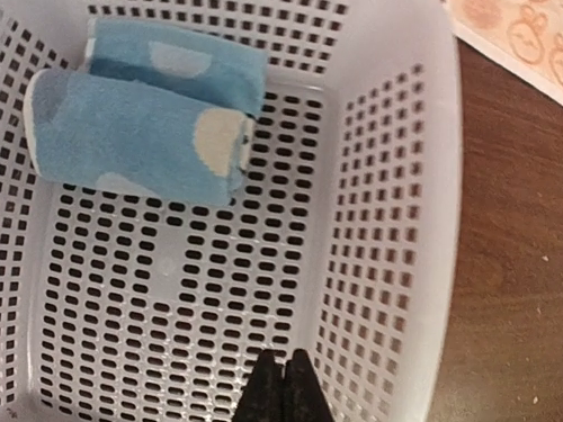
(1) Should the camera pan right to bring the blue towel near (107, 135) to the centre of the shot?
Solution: no
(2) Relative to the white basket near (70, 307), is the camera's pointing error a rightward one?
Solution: yes
